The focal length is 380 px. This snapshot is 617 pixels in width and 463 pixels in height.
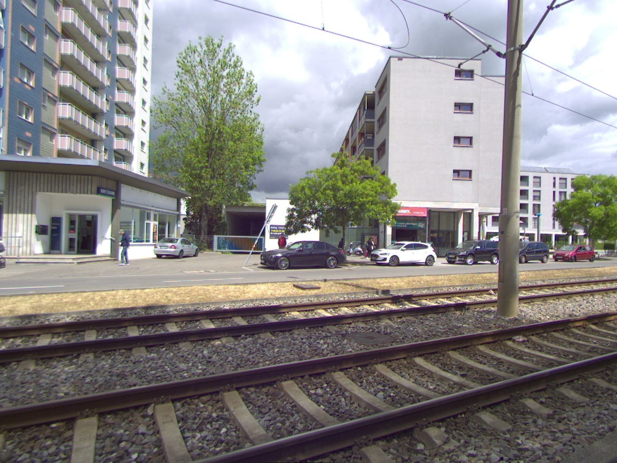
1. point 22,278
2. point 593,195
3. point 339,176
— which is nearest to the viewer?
point 22,278

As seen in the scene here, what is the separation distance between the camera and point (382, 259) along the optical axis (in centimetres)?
2307

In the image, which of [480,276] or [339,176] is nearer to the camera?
[480,276]

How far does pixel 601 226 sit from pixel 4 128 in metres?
50.7

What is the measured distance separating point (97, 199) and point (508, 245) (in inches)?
829

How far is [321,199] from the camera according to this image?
812 inches

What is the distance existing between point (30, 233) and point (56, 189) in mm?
2719

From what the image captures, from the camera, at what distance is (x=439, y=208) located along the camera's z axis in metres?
37.6

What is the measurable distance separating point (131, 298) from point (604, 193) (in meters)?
44.4

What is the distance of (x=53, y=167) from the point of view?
63.2ft

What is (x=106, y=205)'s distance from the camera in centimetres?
2148

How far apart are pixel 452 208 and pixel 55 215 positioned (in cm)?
3264

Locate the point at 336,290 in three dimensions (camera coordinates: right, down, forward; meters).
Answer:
(0.74, 1.50, 10.00)

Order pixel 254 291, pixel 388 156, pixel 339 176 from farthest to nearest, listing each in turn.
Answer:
pixel 388 156 > pixel 339 176 > pixel 254 291

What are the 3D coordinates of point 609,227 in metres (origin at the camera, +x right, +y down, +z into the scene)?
(27.29, -0.35, 34.78)

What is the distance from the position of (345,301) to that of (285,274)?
487 centimetres

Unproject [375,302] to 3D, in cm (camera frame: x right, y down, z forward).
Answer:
(164, 166, 925)

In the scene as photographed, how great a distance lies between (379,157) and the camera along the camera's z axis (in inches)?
1402

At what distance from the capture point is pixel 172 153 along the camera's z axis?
3234 cm

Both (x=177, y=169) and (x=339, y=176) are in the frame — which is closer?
(x=339, y=176)

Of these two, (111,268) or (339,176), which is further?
(339,176)

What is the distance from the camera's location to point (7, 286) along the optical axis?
1008cm

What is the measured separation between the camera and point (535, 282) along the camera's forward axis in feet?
43.6
